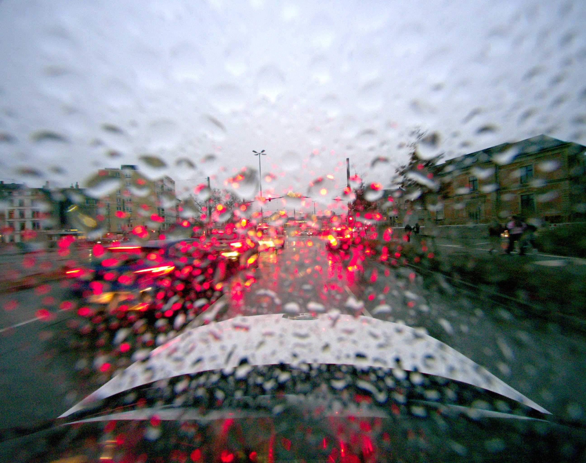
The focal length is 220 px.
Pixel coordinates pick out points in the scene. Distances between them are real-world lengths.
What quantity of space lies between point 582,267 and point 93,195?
9465cm

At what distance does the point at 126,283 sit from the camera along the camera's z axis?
11.6 ft

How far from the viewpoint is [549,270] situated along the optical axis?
15.0 feet

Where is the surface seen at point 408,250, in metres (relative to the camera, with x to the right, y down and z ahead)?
(5.89, 1.06, 11.63)

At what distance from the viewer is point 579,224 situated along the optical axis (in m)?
24.6

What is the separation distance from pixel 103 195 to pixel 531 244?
92.3 meters

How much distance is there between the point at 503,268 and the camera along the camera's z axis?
17.7 feet

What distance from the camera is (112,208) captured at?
6907 centimetres

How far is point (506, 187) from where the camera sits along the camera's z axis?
4314 millimetres

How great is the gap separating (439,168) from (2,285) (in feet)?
47.4

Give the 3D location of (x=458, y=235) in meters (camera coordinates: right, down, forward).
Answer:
(16.58, 0.57, 22.47)

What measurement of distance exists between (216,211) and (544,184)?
27687mm

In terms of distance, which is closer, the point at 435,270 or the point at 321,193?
the point at 435,270

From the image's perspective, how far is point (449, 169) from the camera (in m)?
8.24

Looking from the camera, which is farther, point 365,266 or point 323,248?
point 365,266

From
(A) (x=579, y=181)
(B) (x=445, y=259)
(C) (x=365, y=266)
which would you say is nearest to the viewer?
(A) (x=579, y=181)

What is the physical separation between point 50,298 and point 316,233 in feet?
50.5

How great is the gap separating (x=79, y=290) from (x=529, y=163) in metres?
8.05

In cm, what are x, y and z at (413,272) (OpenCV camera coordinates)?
(410, 146, 771)

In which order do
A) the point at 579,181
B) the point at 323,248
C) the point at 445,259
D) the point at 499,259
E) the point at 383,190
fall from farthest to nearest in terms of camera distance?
the point at 383,190, the point at 323,248, the point at 445,259, the point at 499,259, the point at 579,181

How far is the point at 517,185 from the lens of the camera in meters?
4.22

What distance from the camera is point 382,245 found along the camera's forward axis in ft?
43.3

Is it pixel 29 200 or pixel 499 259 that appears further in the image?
pixel 29 200
